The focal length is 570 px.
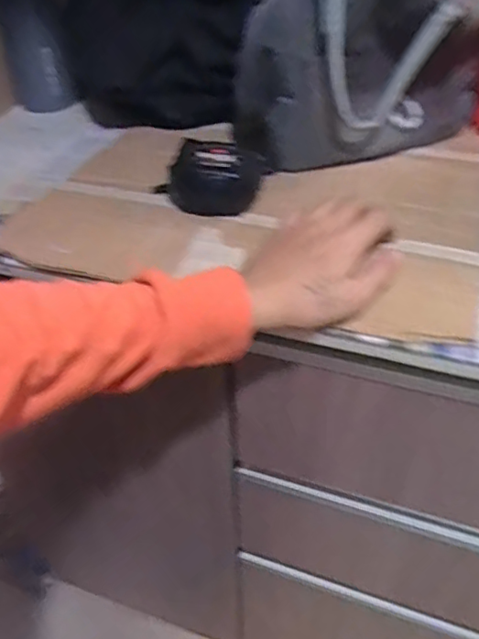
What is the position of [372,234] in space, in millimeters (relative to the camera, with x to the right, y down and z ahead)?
(97, -62, 421)

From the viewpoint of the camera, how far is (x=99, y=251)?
1.595 feet

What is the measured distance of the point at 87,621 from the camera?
110.2 centimetres

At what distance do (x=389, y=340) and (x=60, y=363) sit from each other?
22.4cm

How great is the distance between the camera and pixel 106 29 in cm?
64.6

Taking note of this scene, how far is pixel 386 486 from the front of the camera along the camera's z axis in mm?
535

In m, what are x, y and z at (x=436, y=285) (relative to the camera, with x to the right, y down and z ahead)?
(0.146, -0.025, 0.427)

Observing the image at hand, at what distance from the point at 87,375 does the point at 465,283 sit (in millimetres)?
284

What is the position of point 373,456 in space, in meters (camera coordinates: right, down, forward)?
(0.122, 0.125, 0.517)

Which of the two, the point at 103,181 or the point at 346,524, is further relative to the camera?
the point at 346,524

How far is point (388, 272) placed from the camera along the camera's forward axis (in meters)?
0.42

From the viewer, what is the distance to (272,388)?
501mm

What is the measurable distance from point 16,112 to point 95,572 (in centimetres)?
72.9

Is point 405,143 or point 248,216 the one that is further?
point 405,143

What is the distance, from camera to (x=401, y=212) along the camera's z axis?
498mm

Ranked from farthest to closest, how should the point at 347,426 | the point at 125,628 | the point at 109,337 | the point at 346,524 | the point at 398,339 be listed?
the point at 125,628 > the point at 346,524 > the point at 347,426 > the point at 398,339 > the point at 109,337

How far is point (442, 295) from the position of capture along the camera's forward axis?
425mm

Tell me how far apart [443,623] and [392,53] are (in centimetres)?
62.8

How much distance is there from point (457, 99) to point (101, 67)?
16.02 inches

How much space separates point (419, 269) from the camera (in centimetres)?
43.0

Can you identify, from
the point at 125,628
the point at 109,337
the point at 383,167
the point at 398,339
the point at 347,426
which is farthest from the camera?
the point at 125,628

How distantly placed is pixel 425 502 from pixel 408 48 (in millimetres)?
412

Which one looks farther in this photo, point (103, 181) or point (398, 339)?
point (103, 181)
